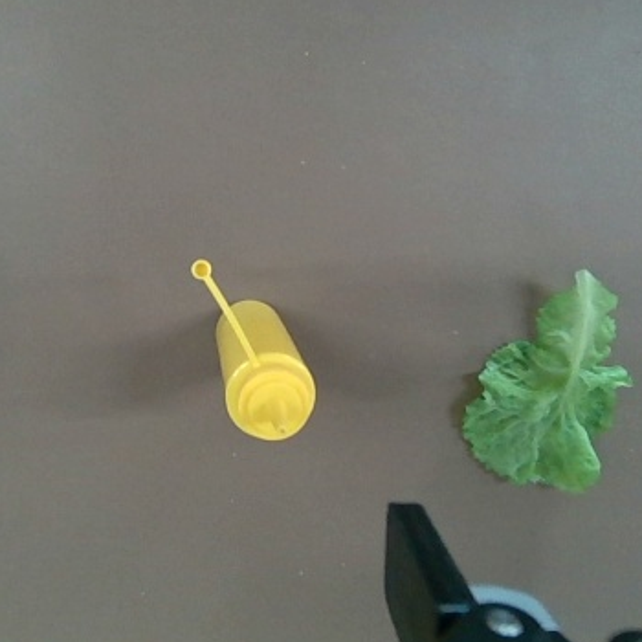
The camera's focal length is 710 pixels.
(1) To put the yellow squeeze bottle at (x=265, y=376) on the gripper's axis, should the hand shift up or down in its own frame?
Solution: down
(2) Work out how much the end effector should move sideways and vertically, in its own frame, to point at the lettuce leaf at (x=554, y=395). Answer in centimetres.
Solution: right: 24.7 / down: 7.8
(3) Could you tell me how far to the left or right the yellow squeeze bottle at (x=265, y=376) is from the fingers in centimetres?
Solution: right: 2.9
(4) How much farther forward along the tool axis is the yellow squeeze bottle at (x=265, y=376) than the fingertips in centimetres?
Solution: 19.7
